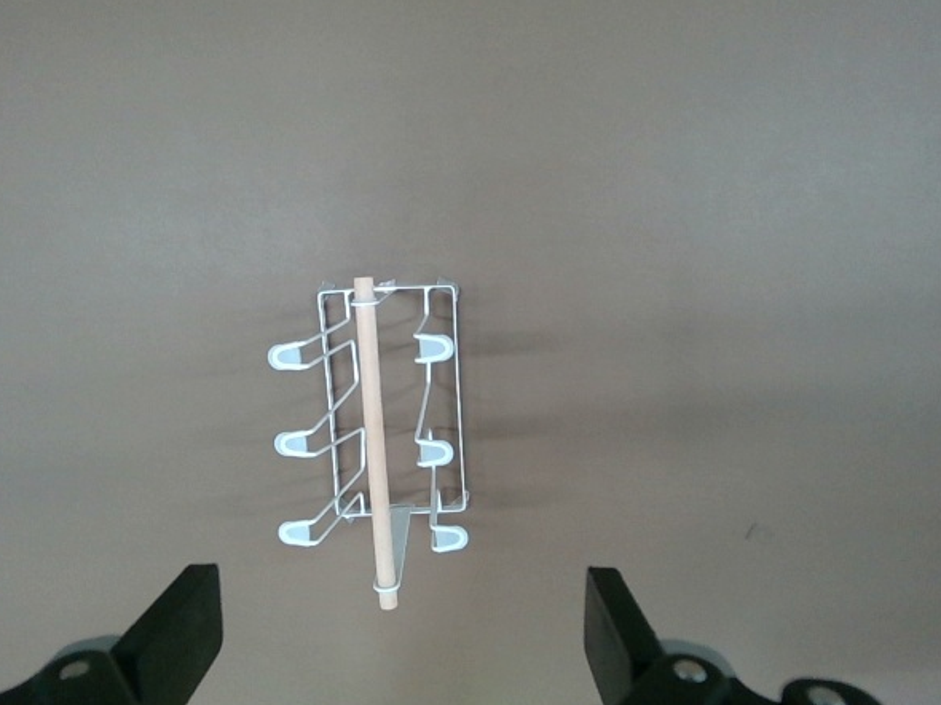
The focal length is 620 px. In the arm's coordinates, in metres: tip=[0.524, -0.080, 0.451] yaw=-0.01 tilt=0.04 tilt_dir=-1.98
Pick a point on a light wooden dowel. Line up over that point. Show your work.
Light wooden dowel: at (364, 284)
Going straight down, the gripper lands at: (439, 375)
Gap right in the image ≈ -0.047 m
Gap up in the image ≈ 0.088 m
Image right, in the arm's axes = (cos(yaw), sin(yaw)) = (cos(-0.01), sin(-0.01)) = (1.000, -0.010)
Image up, in the arm's axes = (-sin(yaw), cos(yaw)) = (0.010, 1.000)
Move = gap right · image right + gap up · image up = -0.047 · (1.000, -0.010) + 0.088 · (0.010, 1.000) = (-0.046, 0.088) m
Goal = tip + move = (0.524, -0.080) + (-0.046, 0.088) = (0.478, 0.008) m
Length of the move = √((-0.046)² + 0.088²) = 0.099 m
Lined up before the move (within 0.02 m)? 0.099 ≥ 0.02, so no
